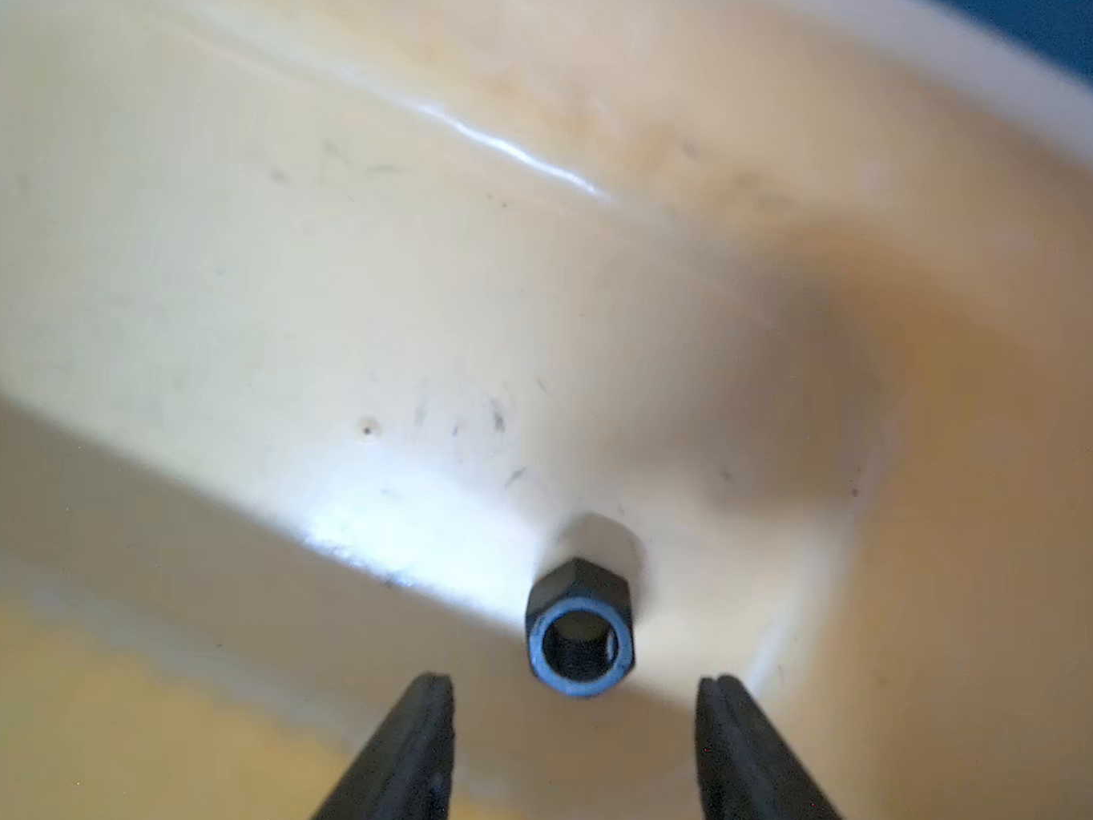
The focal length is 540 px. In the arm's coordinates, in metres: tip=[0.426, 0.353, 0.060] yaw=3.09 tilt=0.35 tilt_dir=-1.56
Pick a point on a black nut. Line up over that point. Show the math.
Black nut: pixel (582, 632)
Spot straight below the gripper: (566, 616)
Offset right in the picture ≈ 0.003 m
Offset up in the picture ≈ -0.004 m
Picture right, in the arm's axes = (cos(yaw), sin(yaw)) = (cos(3.09), sin(3.09)) = (-0.999, 0.052)
Picture up, in the arm's axes = (-sin(yaw), cos(yaw)) = (-0.052, -0.999)
Move = offset right × picture right + offset up × picture up = 0.003 × (-0.999, 0.052) + (-0.004) × (-0.052, -0.999) = (-0.003, 0.004) m
Goal = tip + move = (0.426, 0.353) + (-0.003, 0.004) = (0.423, 0.357) m
Distance to move = √((-0.003)² + 0.004²) = 0.005 m
Lined up already (within 0.02 m)? 0.005 < 0.02, so yes
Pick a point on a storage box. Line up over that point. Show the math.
Storage box: pixel (278, 267)
Spot straight below the gripper: (566, 616)
Offset right in the picture ≈ -0.067 m
Offset up in the picture ≈ 0.076 m
Picture right, in the arm's axes = (cos(yaw), sin(yaw)) = (cos(3.09), sin(3.09)) = (-0.999, 0.052)
Picture up, in the arm's axes = (-sin(yaw), cos(yaw)) = (-0.052, -0.999)
Move = offset right × picture right + offset up × picture up = -0.067 × (-0.999, 0.052) + 0.076 × (-0.052, -0.999) = (0.063, -0.079) m
Goal = tip + move = (0.426, 0.353) + (0.063, -0.079) = (0.489, 0.274) m
Distance to move = √(0.063² + (-0.079)²) = 0.101 m
Lined up already (within 0.02 m)? 0.101 ≥ 0.02, so no
